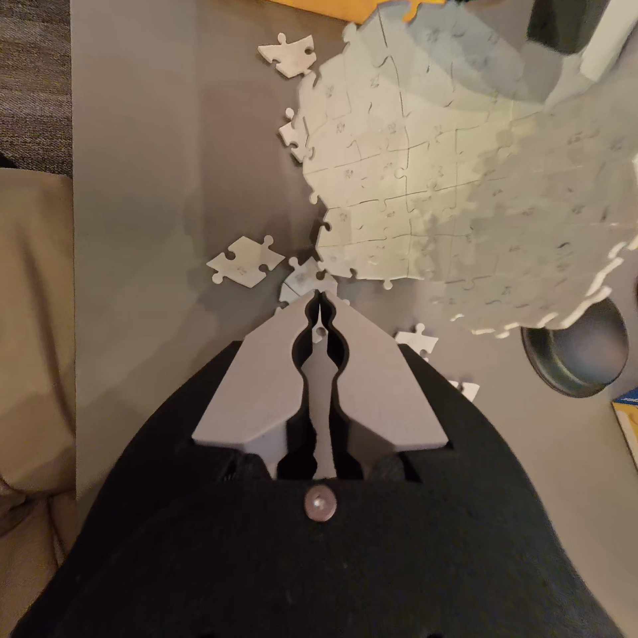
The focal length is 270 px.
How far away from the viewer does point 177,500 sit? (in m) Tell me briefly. Looking through the camera, point 177,500 is about 0.053 meters away.
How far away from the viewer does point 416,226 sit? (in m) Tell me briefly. Looking through the camera, point 416,226 is about 0.168 meters away.
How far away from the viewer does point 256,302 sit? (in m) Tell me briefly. Looking through the camera, point 256,302 is about 0.155 meters away.
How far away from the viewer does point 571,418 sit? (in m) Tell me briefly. Looking through the camera, point 571,418 is about 0.192 meters away.
